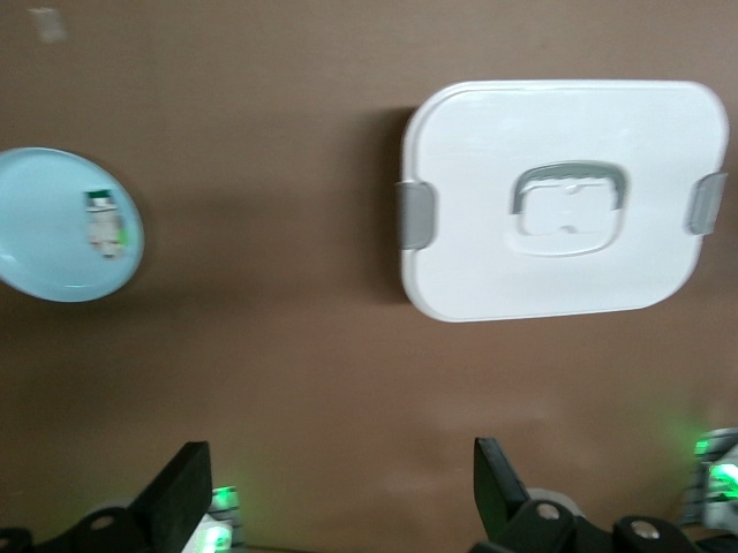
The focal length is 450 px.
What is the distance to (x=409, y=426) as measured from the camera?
2.326ft

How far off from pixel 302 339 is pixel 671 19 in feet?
2.04

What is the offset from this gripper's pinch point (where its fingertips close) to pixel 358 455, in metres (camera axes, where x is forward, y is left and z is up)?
(0.553, 0.013, -0.219)

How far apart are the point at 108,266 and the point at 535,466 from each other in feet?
2.41

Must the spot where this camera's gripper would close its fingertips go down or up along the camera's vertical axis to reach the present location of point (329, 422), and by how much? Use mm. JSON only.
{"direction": "down", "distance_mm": 155}

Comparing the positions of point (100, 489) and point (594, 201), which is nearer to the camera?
point (594, 201)

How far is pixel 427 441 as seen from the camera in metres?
0.72

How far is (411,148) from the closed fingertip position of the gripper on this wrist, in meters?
0.32

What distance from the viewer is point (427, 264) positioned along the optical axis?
1.484ft

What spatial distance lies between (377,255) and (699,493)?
2.610 feet

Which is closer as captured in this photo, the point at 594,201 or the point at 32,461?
the point at 594,201

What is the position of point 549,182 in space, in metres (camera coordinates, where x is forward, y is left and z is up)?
(0.435, -0.173, 0.097)

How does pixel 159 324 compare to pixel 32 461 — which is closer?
pixel 159 324

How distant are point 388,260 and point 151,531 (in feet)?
1.67

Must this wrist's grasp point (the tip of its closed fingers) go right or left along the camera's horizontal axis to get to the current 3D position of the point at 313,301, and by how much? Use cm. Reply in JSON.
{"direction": "left", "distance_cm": 7.2}

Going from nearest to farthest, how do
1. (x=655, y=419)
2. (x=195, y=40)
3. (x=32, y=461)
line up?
(x=195, y=40), (x=32, y=461), (x=655, y=419)

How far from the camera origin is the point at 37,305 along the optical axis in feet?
1.86

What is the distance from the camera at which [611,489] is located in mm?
818

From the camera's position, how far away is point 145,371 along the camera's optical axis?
2.027ft

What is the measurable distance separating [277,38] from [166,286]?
1.091 ft

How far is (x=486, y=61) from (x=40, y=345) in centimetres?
67.5

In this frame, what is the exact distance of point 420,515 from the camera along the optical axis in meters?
0.78

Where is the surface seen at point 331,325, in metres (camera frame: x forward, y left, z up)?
(0.631, 0.058, -0.062)

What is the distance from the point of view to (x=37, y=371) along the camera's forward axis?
23.53 inches

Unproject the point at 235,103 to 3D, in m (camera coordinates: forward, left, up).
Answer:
(0.515, 0.159, 0.207)

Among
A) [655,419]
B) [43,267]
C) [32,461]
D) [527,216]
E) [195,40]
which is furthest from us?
[655,419]

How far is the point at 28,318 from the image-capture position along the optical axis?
571 millimetres
